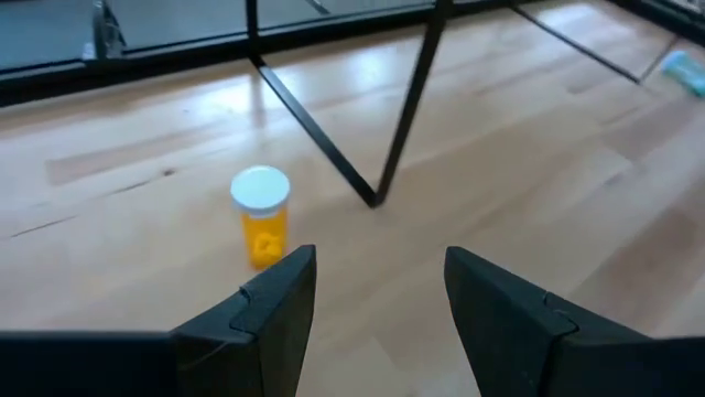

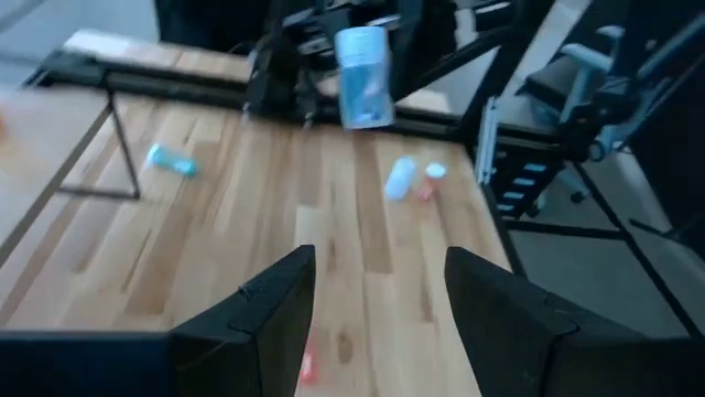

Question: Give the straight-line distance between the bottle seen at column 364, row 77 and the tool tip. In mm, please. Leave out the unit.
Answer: 138

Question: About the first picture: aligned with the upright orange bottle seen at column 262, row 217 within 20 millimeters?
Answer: no

